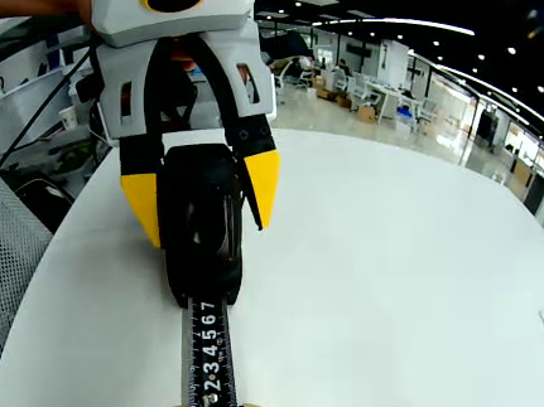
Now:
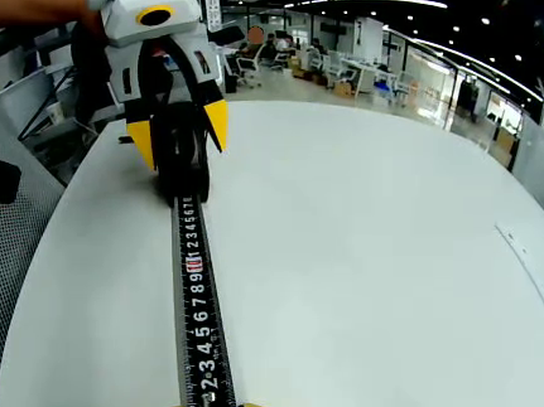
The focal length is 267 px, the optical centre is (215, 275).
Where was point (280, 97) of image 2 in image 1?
[305, 121]
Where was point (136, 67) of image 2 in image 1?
[143, 82]
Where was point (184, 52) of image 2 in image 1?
[222, 64]
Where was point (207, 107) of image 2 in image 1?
[249, 160]
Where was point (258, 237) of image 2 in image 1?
[300, 378]
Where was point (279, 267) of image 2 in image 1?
out of view
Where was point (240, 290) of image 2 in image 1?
out of view
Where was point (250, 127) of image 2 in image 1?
[288, 172]
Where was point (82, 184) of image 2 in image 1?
[71, 237]
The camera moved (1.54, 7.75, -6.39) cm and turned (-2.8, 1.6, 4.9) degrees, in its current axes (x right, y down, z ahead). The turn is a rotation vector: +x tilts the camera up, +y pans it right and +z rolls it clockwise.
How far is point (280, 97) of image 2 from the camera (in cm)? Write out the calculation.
Match in image 1: (305, 121)
Lens distortion: too large to triangulate
Depth by eye ≈ 276.8 cm
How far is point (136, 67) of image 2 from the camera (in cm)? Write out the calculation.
Match in image 1: (143, 82)
Lens distortion: too large to triangulate
Depth by eye ≈ 17.9 cm
